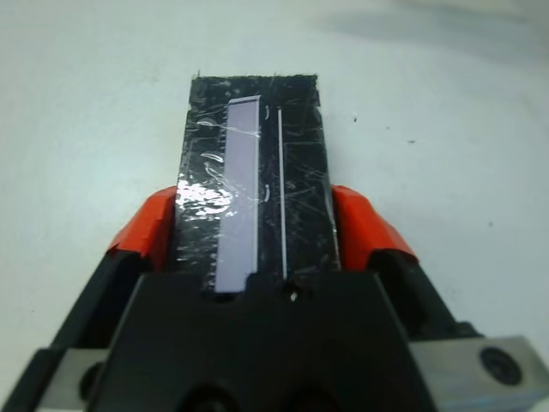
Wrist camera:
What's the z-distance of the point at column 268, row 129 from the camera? 111mm
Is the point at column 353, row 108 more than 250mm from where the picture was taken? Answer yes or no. No
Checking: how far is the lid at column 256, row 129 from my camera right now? 112mm
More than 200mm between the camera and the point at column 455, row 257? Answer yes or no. No
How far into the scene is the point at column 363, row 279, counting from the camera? 59mm
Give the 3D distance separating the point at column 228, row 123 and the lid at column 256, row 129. 13mm
